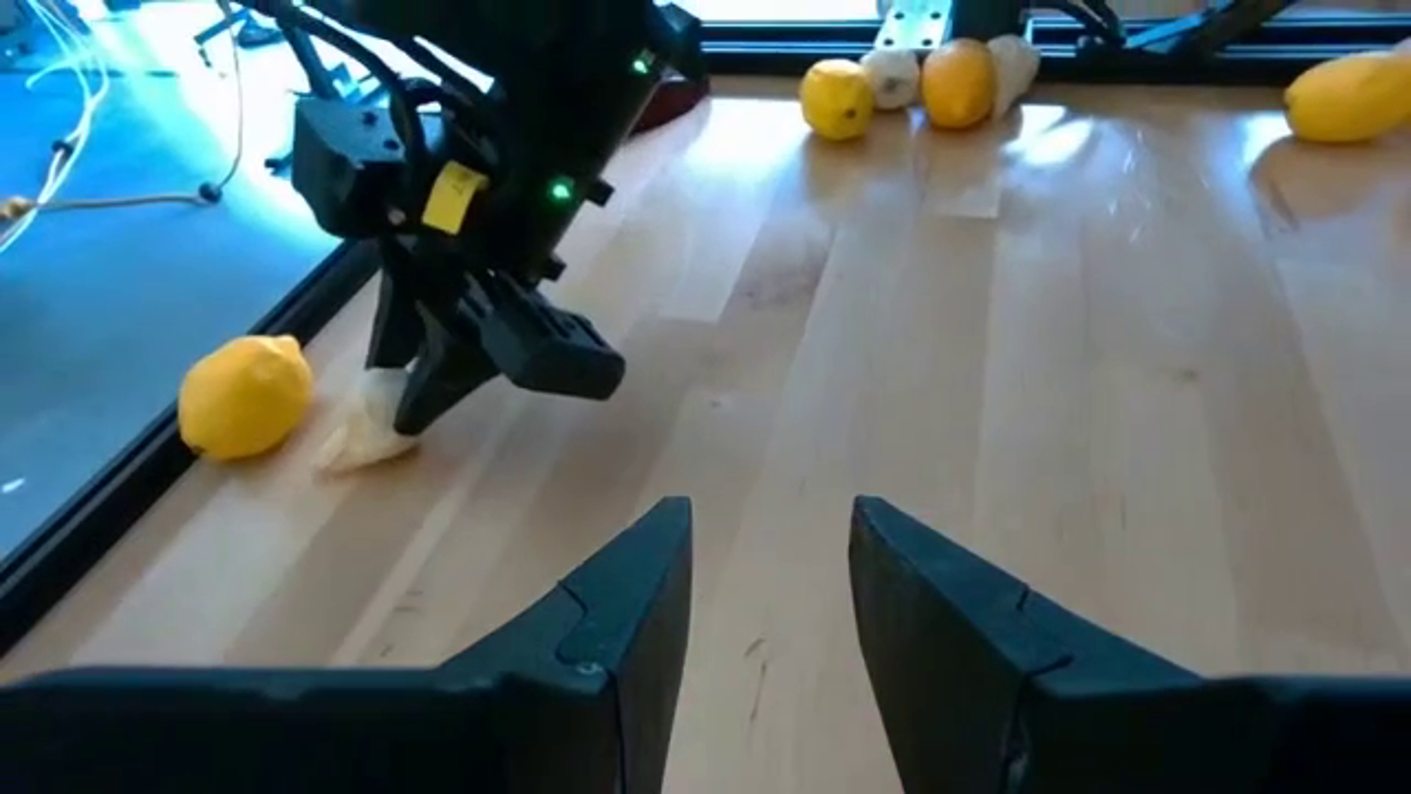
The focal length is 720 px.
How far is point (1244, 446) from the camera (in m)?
0.30
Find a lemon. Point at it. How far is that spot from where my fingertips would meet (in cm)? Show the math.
Where the fingertips would meet: at (777, 528), depth ≈ 11.0 cm
Lemon: at (248, 387), depth ≈ 34.6 cm
Ahead = object depth - fingertip depth = 34.6 - 11.0 = 23.6 cm
Right of the fingertips ≈ -23.6 cm
Down from the fingertips ≈ -2.7 cm
Straight-line distance = √(ahead² + right² + down²) = √(23.6² + (-23.6)² + (-2.7)²) = 33.5 cm
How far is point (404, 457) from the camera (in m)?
0.35
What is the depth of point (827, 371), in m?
0.36
